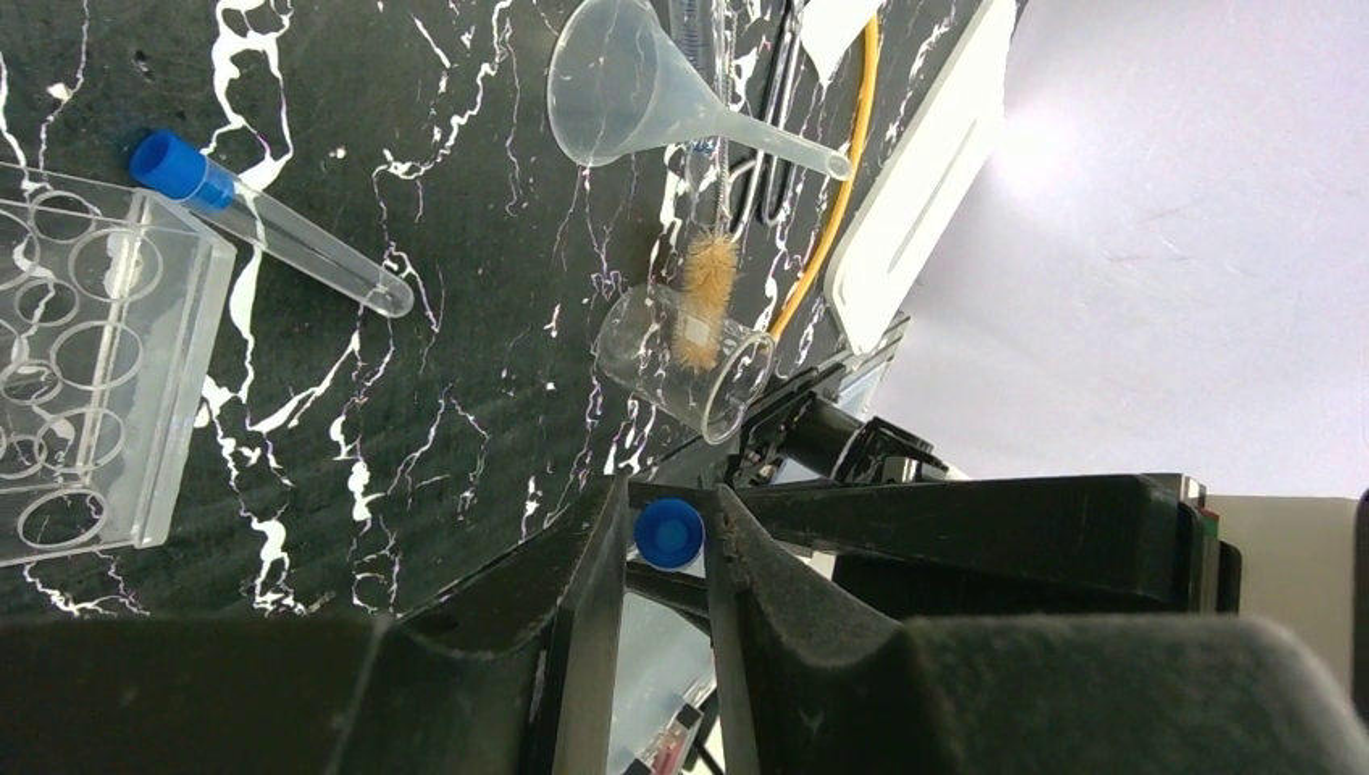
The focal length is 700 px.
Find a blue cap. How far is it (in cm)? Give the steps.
Position in the image: (670, 530)
Edge pixels: (668, 498), (668, 570)
Apparent size = 570 − 498 = 72 px
Actual size ≈ 1.4 cm
Distance from the camera = focal length × actual size / apparent size = 700 × 1.4 / 72 = 13.6 cm
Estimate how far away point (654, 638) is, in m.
0.627
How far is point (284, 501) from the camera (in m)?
0.231
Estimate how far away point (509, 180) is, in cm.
24.4
